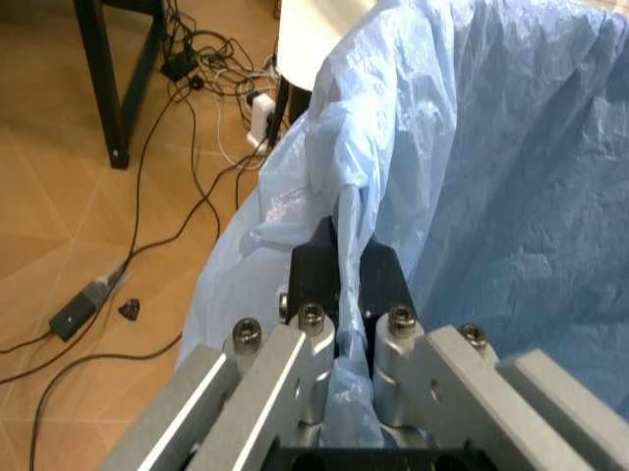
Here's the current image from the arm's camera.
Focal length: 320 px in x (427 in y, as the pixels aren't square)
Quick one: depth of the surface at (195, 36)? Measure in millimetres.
Maybe 1660 millimetres.
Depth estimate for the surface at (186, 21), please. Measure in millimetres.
1738 millimetres, roughly.
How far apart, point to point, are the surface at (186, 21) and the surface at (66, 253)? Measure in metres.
About 1.223 metres.
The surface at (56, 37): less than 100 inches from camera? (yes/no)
Yes
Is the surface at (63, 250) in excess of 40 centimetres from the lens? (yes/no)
Yes
